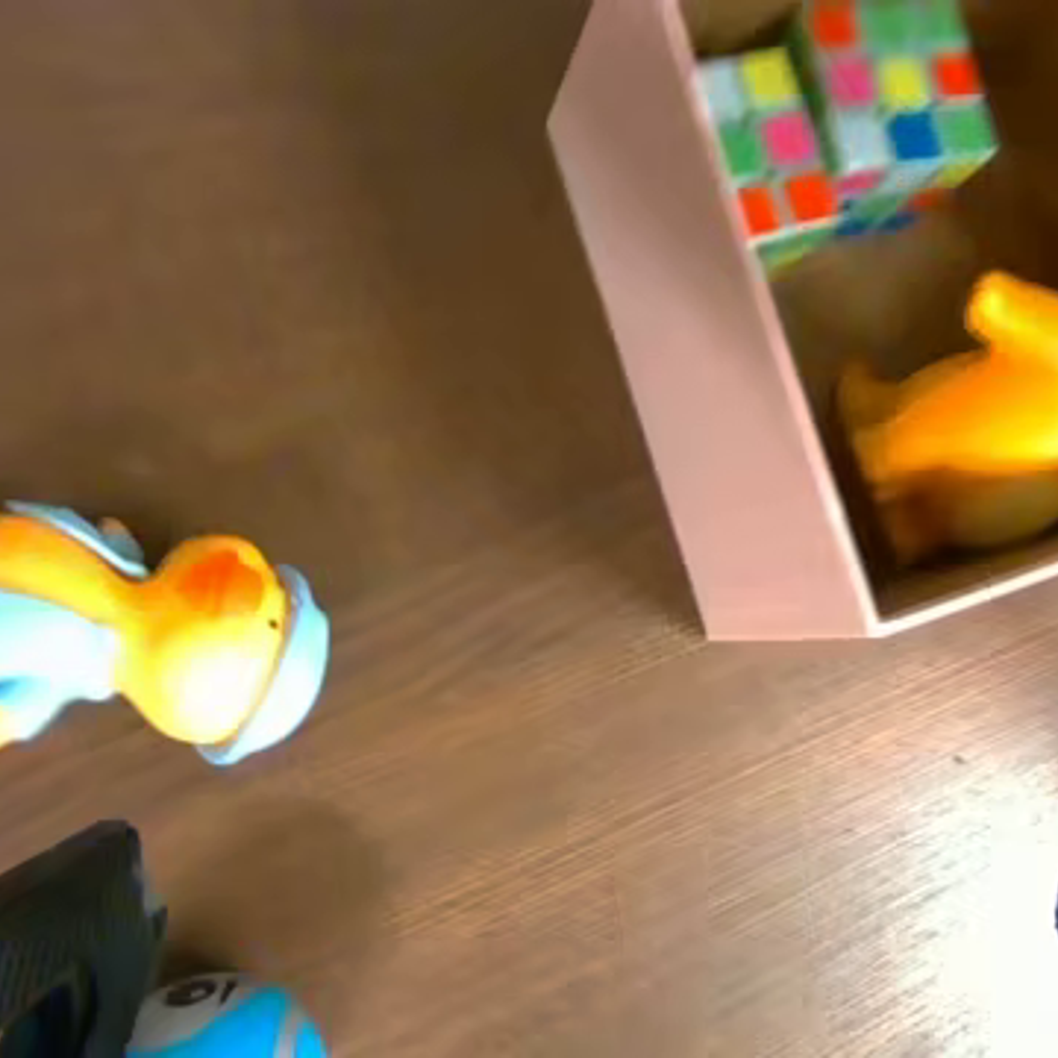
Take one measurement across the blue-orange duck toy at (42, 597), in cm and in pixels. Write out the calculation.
Real size ≈ 5.7 cm
Opposite edges: (25, 739), (53, 509)
Size in pixels = √((53 - 25)² + (739 - 509)²) = 232 px
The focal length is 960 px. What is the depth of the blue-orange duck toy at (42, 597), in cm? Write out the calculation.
Depth = focal length × real size / size in pixels = 960 × 5.7 / 232 = 23.6 cm
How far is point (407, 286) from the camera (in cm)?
30.7
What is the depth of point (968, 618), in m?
0.35
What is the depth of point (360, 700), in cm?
28.9
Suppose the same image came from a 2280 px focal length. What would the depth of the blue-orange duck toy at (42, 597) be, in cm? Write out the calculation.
Depth = focal length × real size / size in pixels = 2280 × 5.7 / 232 = 56.0 cm
